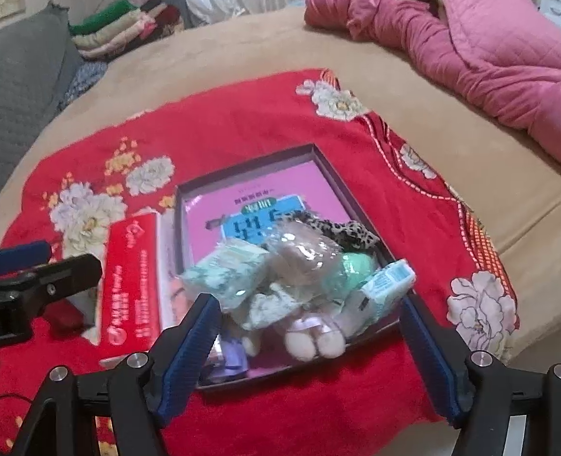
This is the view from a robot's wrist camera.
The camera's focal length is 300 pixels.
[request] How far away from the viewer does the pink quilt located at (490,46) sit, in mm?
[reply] 474 mm
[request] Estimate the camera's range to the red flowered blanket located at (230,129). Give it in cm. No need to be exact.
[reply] 58 cm
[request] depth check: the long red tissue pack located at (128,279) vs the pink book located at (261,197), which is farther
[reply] the pink book
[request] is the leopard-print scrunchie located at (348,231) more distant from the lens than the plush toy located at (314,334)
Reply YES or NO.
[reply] YES
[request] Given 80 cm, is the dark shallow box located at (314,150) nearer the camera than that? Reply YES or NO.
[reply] YES
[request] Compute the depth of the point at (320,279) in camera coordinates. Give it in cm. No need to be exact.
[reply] 24 cm
